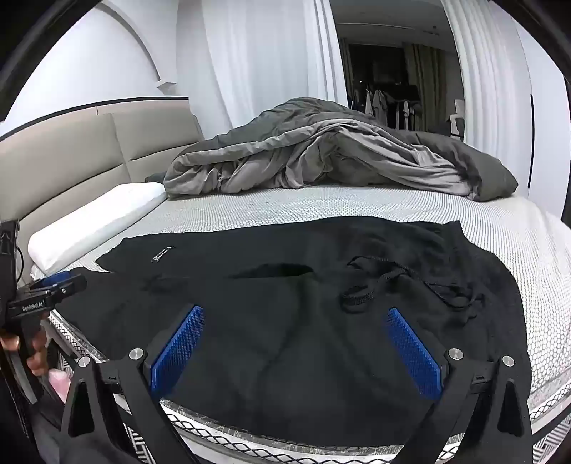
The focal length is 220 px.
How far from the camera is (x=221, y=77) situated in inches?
60.39

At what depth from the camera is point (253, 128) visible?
72.0cm

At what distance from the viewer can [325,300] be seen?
236 millimetres

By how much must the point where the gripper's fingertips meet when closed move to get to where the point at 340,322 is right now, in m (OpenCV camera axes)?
(0.049, 0.046, 0.082)

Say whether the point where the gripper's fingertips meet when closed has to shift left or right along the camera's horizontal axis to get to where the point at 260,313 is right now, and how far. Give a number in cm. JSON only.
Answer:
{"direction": "left", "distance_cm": 3.7}

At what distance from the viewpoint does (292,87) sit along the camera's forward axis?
4.982ft

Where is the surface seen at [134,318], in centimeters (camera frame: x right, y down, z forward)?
(-23.3, 11.3, 24.9)

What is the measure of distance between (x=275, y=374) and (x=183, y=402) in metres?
0.10

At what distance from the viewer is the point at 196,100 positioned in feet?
5.66

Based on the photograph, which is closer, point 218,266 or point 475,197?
point 218,266

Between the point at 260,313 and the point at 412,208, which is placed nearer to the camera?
the point at 260,313

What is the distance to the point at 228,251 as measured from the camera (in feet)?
1.34

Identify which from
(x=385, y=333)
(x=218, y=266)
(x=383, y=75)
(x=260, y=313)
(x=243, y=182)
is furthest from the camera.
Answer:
(x=383, y=75)

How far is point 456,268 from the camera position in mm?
268

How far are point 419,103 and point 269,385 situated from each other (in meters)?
4.37

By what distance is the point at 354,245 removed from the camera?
363 mm

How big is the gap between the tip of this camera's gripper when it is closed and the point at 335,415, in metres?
0.11

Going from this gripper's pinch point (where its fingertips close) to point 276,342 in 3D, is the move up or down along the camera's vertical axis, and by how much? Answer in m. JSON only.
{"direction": "down", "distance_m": 0.065}

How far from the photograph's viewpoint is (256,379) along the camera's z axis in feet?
0.56

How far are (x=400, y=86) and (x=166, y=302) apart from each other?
168.57 inches

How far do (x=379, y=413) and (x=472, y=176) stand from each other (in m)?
0.82

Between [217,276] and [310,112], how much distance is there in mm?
692

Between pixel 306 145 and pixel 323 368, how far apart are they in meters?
0.70

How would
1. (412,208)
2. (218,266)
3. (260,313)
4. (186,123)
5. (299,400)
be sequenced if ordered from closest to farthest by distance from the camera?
(299,400) → (260,313) → (218,266) → (412,208) → (186,123)

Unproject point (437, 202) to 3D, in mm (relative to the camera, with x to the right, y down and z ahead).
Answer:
(460, -123, 574)

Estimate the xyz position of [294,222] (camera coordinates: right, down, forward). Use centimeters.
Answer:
(0.7, -4.3, 50.0)

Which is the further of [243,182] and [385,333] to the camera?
[243,182]
